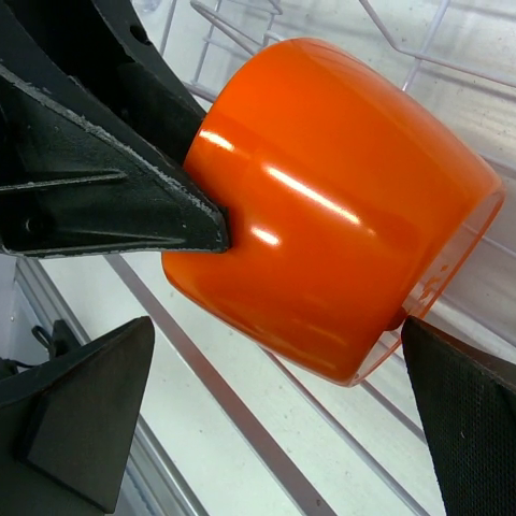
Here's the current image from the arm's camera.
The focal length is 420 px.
how far left-right is the orange cup at (359, 204) relative to the hand
Report lengths in centimetres. Format: JSON Use signs: + is right. Answer: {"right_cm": 2.2}
Do you know how far the fingertips are from the dish rack at (514, 74) in centimetres? Format: JSON Answer: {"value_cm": 15.4}
